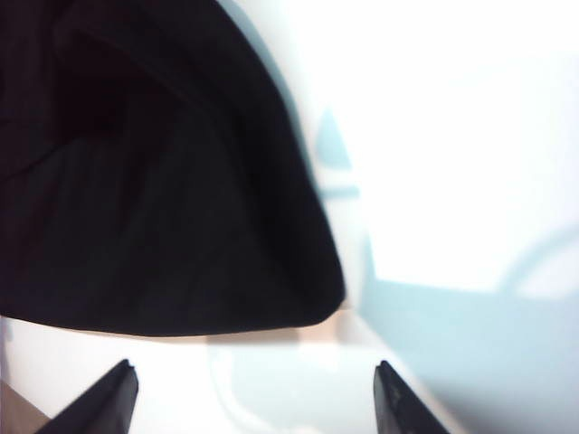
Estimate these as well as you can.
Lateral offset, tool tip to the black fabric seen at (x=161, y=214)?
left by 5.4 centimetres
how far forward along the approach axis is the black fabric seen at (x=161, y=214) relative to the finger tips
about 9.7 centimetres
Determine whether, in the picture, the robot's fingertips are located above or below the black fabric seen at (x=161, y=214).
below
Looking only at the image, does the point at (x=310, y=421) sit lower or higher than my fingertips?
lower
